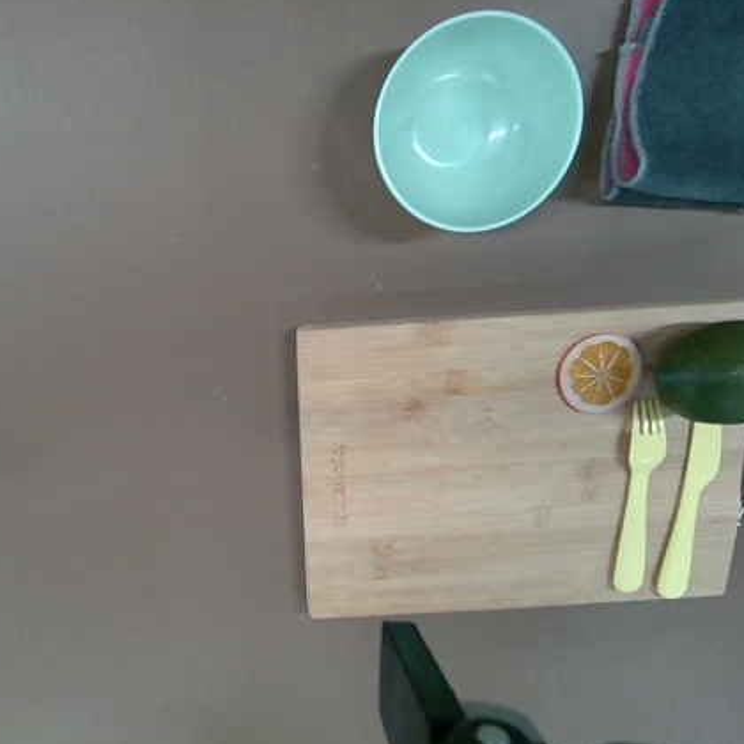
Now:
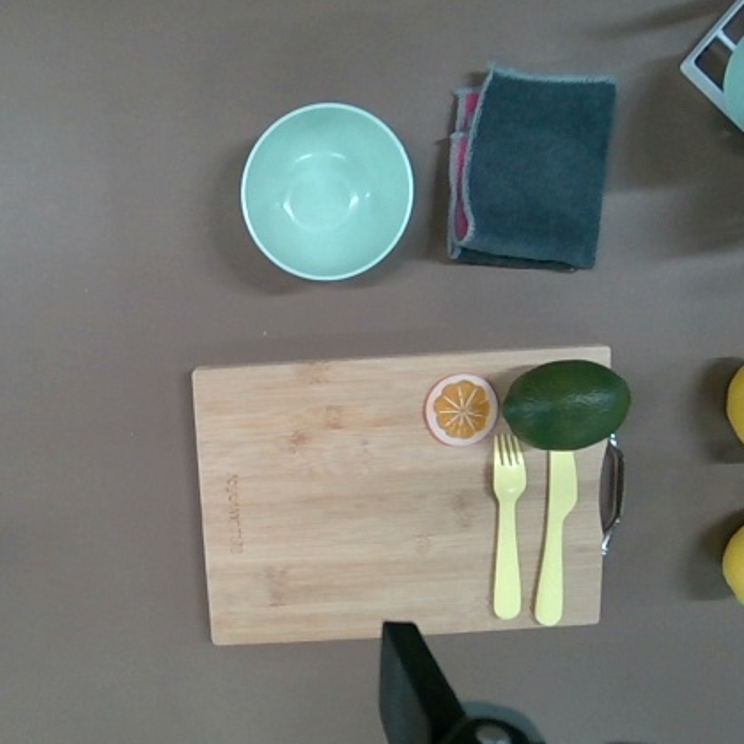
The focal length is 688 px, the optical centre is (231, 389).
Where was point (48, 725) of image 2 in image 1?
[134, 694]
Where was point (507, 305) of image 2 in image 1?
[661, 253]
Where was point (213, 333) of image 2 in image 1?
[320, 288]
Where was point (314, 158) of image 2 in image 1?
[453, 78]
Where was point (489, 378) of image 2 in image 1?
[636, 338]
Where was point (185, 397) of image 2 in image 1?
[286, 358]
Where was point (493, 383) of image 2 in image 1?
[639, 344]
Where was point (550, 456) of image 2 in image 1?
[693, 423]
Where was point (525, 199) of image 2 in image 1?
[704, 127]
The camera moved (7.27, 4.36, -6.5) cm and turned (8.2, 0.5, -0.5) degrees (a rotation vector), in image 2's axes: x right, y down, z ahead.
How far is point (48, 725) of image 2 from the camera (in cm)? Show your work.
Match in image 1: (134, 694)
Lens distortion: small
With the camera's turn undone = (134, 694) rotated by (-8.2, -0.5, 0.5) degrees = (117, 820)
Disparity in y = 820 - 725 = 95 px
Pixels from centre = 820 - 389 = 431 px
Depth = (focal length * move down - pixels from centre * move ahead) / disparity = (688 * 4.36 - 431 * (-6.5)) / 95 = (2999.68 - (-2801.5)) / 95 = 5801.18 / 95 = 61.1 cm
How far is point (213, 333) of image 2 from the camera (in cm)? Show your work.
Match in image 1: (320, 288)
Lens distortion: small
With the camera's turn undone = (320, 288) rotated by (-8.2, -0.5, 0.5) degrees = (313, 388)
Disparity in x = 313 - 213 = 100 px
Pixels from centre = 313 - 231 = 82 px
Depth = (focal length * move right - pixels from centre * move ahead) / disparity = (688 * 7.27 - 82 * (-6.5)) / 100 = (5001.76 - (-533)) / 100 = 5534.76 / 100 = 55.3 cm
